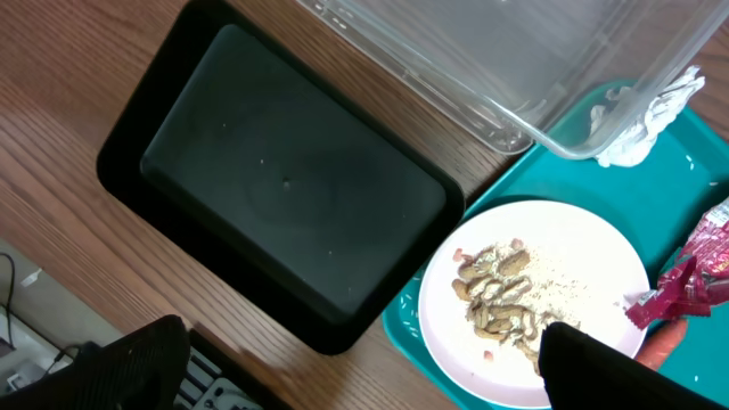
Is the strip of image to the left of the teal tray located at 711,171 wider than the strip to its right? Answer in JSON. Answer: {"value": "yes"}
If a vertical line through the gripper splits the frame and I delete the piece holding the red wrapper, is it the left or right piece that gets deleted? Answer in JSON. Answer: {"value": "right"}
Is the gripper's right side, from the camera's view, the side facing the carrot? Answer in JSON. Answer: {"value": "yes"}
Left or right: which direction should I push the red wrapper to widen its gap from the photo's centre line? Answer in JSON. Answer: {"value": "right"}
